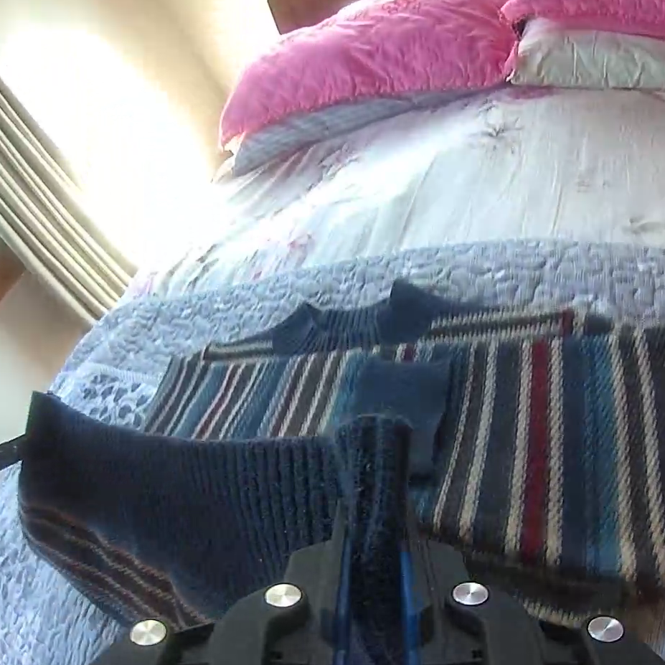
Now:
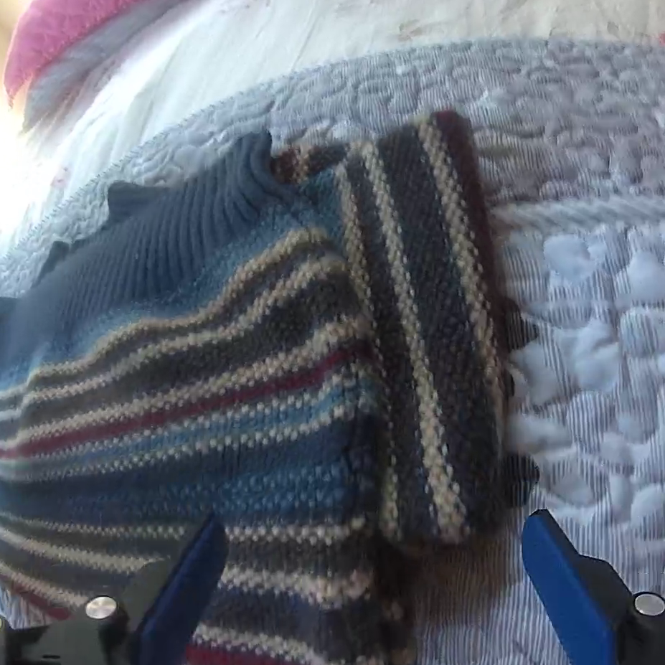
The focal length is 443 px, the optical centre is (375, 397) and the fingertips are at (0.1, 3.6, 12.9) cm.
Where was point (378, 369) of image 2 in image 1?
[626, 475]
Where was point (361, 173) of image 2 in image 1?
[630, 348]
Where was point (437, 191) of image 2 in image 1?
out of view
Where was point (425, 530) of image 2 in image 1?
[643, 579]
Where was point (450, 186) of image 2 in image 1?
out of view
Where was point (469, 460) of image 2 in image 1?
out of view
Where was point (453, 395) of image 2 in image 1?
out of view
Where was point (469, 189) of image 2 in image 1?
out of view
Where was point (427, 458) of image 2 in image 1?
[654, 537]
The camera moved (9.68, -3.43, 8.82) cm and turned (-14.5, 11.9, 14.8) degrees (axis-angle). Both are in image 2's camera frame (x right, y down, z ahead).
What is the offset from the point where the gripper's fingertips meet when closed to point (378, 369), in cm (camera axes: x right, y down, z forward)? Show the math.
In image 1: (626, 475)
Lens distortion: too large to triangulate
Depth ~ 15.8 cm
Right of the camera = (x - centre x) * depth / focal length = (378 - 375) * 15.8 / 443 = 0.1 cm
Down from the camera = (y - centre y) * depth / focal length = (369 - 397) * 15.8 / 443 = -1.0 cm
From the fingertips = (right, down, depth) - fingertips = (0.1, -1.0, 15.8) - (0.1, 3.6, 12.9) = (0.0, -4.6, 2.9) cm
Between the fingers? no
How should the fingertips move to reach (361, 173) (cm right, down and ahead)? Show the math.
In image 1: (630, 348)
Lens distortion: too large to triangulate
Depth ~ 17.3 cm
Right of the camera ~ -0.6 cm
Down from the camera ~ -9.7 cm
From the fingertips = (right, down, depth) - fingertips = (-0.6, -9.7, 17.3) - (0.1, 3.6, 12.9) = (-0.7, -13.3, 4.4) cm
Between the fingers? no
